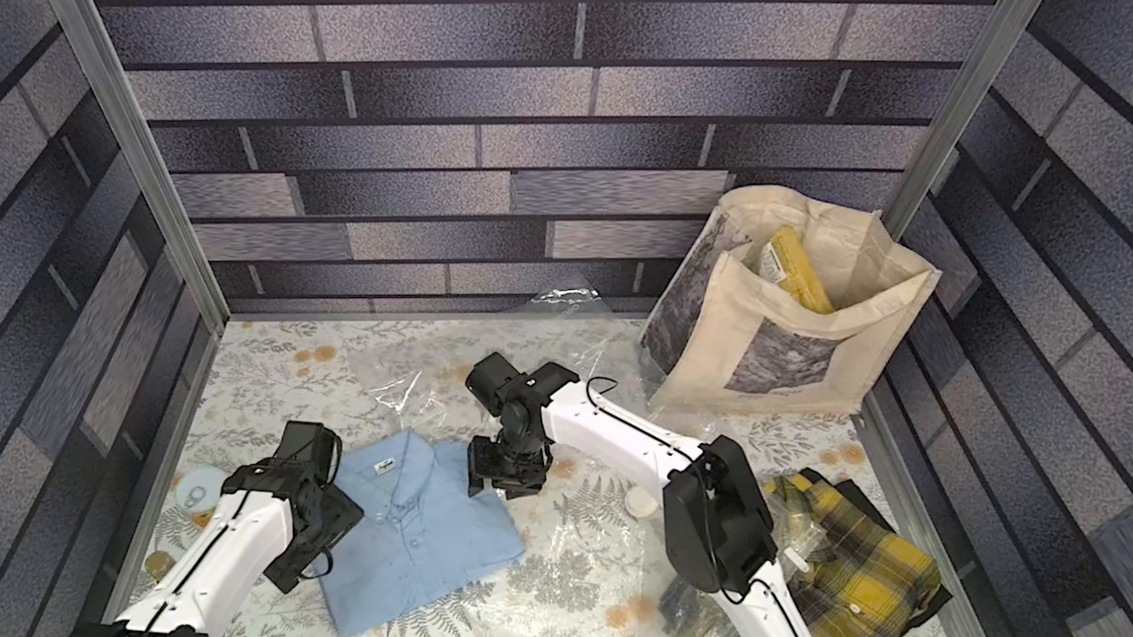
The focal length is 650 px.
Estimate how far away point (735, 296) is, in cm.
92.0
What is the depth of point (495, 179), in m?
1.057
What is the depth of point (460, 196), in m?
1.079
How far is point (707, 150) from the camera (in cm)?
101.9
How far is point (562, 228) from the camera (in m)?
1.129
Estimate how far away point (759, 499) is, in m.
0.631
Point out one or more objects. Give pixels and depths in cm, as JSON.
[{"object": "beige canvas tote bag", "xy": [761, 300], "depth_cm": 89.1}, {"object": "yellow item in tote", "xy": [782, 262], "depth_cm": 99.1}]
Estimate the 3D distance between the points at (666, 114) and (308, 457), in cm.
71.7
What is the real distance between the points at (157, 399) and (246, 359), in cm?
16.3
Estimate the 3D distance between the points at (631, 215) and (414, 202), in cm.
36.6
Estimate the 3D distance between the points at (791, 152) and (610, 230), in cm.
30.3
